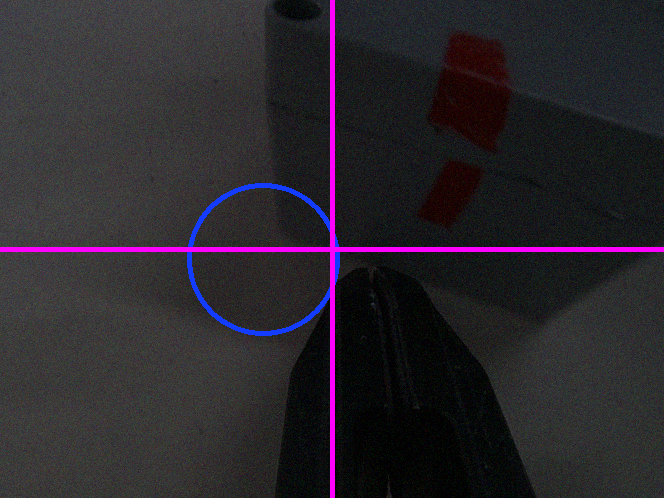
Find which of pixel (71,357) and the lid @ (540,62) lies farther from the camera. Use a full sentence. Of pixel (71,357) and the lid @ (540,62), the one sitting further away is pixel (71,357).
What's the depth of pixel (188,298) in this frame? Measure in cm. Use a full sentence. In camera coordinates, pixel (188,298) has a depth of 9.6 centimetres.
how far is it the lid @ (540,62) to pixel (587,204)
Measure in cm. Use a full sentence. A string stretched from the lid @ (540,62) to pixel (587,204) would measure 2.5 centimetres.
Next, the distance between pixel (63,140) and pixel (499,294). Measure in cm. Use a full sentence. The actual distance between pixel (63,140) and pixel (499,294) is close to 12.8 centimetres.
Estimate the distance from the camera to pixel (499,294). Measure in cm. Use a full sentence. The picture puts pixel (499,294) at a depth of 9.7 centimetres.
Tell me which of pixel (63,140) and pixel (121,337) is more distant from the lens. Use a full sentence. Seen from the camera, of pixel (63,140) and pixel (121,337) the further one is pixel (63,140).
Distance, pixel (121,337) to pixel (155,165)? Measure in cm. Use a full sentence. A straight line from pixel (121,337) to pixel (155,165) would be 5.0 centimetres long.
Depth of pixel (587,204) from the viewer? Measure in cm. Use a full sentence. Pixel (587,204) appears at a camera distance of 6.8 centimetres.
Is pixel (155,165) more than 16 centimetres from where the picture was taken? No
